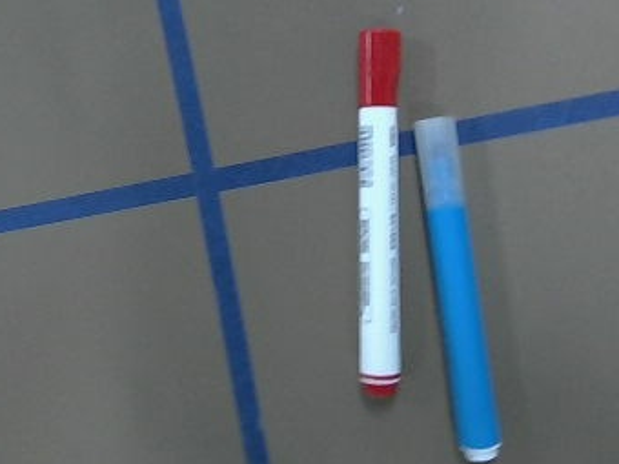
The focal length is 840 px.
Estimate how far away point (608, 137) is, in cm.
32.1
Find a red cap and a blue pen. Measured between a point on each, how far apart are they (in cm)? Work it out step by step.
Red cap: pixel (377, 42), depth ≈ 32.6 cm
Blue pen: pixel (437, 150), depth ≈ 32.2 cm
Difference in the image plane ≈ 4.8 cm
Depth difference = 32.6 − 32.2 = 0.4 cm
Distance = √(difference in the image plane² + depth difference²) = √(4.8² + 0.4²) = 4.8 cm
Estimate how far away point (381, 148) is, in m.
0.324
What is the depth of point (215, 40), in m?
0.353
